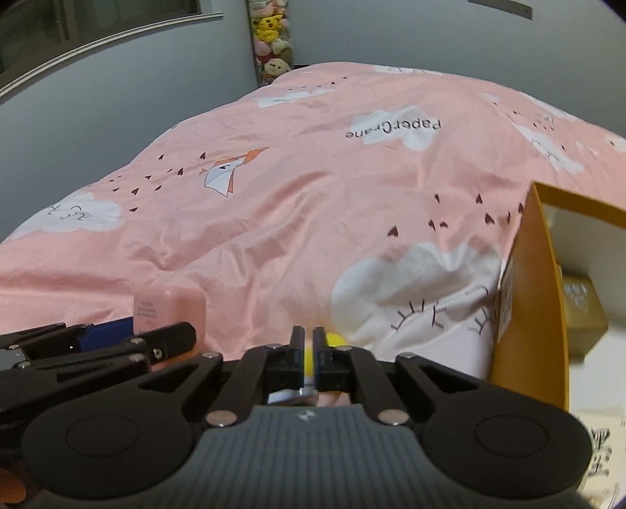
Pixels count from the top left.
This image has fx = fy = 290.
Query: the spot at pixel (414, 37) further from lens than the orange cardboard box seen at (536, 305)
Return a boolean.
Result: true
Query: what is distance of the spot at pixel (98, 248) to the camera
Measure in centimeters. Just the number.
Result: 26.6
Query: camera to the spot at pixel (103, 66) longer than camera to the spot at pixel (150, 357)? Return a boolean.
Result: true
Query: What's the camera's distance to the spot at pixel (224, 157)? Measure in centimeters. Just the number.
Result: 44.9
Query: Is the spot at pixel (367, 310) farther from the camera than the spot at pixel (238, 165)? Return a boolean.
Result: false
